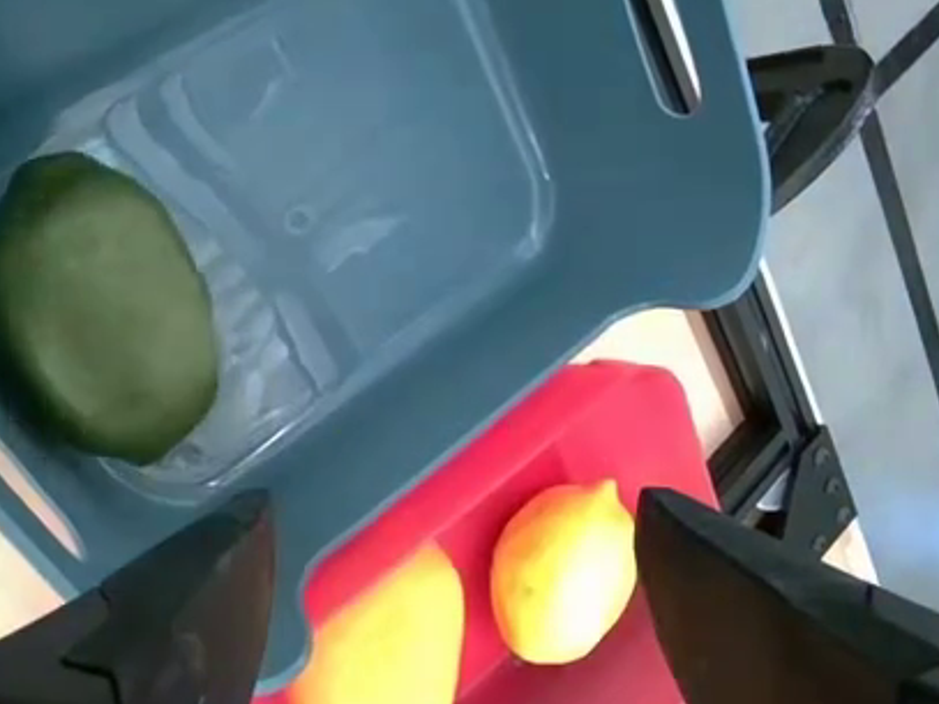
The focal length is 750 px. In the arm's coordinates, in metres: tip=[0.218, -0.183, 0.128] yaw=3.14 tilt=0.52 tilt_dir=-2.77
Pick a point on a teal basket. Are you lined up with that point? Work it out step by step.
Teal basket: at (610, 234)
Spot straight below the gripper: (217, 389)
Gap right in the picture ≈ 0.123 m
Gap up in the picture ≈ 0.046 m
Picture right, in the arm's axes = (cos(yaw), sin(yaw)) = (cos(3.14), sin(3.14)) = (-1.000, 0.002)
Picture up, in the arm's axes = (-sin(yaw), cos(yaw)) = (-0.002, -1.000)
Move = gap right * picture right + gap up * picture up = 0.123 * (-1.000, 0.002) + 0.046 * (-0.002, -1.000) = (-0.123, -0.046) m
New position = tip + move = (0.218, -0.183) + (-0.123, -0.046) = (0.095, -0.229) m
Length of the move = sqrt((-0.123)^2 + (-0.046)^2) = 0.131 m
Lined up (within 0.02 m)? 0.131 >= 0.02, so no
